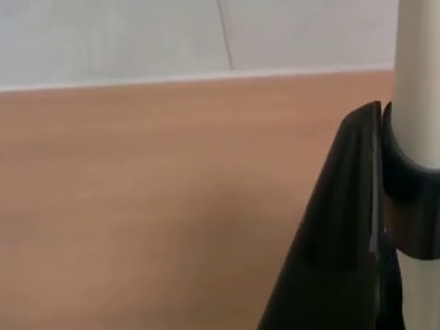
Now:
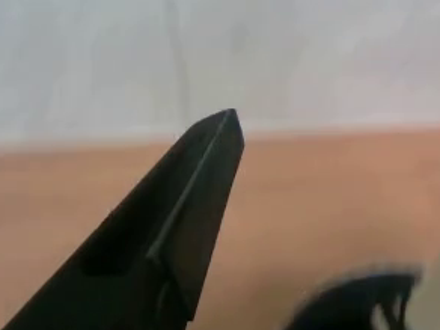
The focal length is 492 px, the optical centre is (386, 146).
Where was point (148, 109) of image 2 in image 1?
[193, 51]
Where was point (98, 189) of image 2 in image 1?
[142, 132]
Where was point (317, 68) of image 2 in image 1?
[366, 3]
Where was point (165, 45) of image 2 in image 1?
out of view
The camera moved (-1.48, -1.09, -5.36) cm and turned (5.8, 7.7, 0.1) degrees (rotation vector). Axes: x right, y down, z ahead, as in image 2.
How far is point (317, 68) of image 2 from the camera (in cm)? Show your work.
Same point in image 1: (366, 3)
Lens distortion: small
With the camera's turn undone = (366, 3) rotated by (-5.8, -7.7, -0.1) degrees = (300, 54)
Parallax in x = 300 - 317 = -17 px
Pixels from centre = 300 - 386 = -86 px
Depth = (focal length * move right - pixels from centre * move ahead) / parallax = (492 * (-1.48) - (-86) * (-5.36)) / (-17) = (-728.16 - 460.96) / (-17) = -1189.12 / (-17) = 69.9 cm
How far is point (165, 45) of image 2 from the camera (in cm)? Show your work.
Same point in image 1: out of view, so can't triangulate
Estimated depth ≈ 63.2 cm
